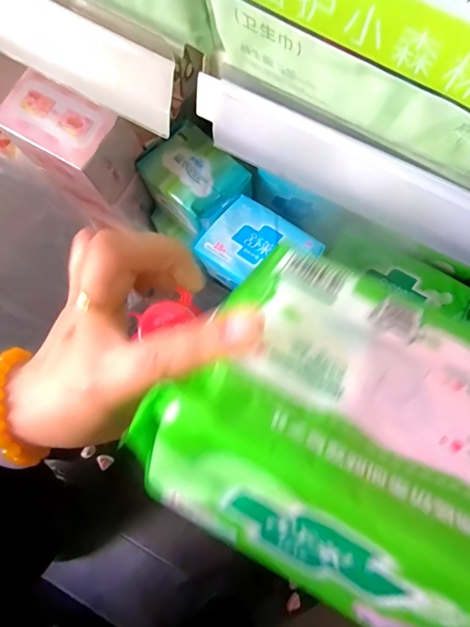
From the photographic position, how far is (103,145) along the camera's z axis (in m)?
0.296

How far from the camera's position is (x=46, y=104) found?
0.299 m

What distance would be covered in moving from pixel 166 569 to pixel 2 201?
55.0 centimetres

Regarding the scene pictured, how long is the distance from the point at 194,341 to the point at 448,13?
5.19 inches

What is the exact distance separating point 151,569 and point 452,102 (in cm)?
66.3

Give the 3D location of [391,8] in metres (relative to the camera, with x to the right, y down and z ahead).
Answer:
(0.052, -0.101, 0.124)

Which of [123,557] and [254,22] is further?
[123,557]

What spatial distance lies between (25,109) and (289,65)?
23.3cm

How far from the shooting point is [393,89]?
5.95 inches

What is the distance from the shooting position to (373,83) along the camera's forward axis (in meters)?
0.155

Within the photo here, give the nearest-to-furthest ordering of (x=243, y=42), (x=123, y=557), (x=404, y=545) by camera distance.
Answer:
1. (x=404, y=545)
2. (x=243, y=42)
3. (x=123, y=557)

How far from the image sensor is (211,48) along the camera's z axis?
21.7 cm

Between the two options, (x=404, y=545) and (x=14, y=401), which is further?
(x=14, y=401)

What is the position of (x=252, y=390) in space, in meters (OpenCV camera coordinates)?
(0.005, 0.024, 0.117)

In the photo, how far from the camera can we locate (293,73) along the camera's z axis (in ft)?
0.583

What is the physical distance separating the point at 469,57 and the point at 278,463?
0.144 metres

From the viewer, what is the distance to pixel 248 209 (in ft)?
1.095

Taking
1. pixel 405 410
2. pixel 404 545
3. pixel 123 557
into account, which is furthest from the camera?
pixel 123 557

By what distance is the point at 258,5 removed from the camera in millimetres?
151

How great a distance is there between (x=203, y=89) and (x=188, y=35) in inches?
1.07

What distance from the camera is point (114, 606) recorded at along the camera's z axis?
1.789 ft

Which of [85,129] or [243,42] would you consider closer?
[243,42]

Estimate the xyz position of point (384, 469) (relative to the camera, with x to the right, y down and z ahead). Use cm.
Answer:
(4.3, 4.5, 10.8)
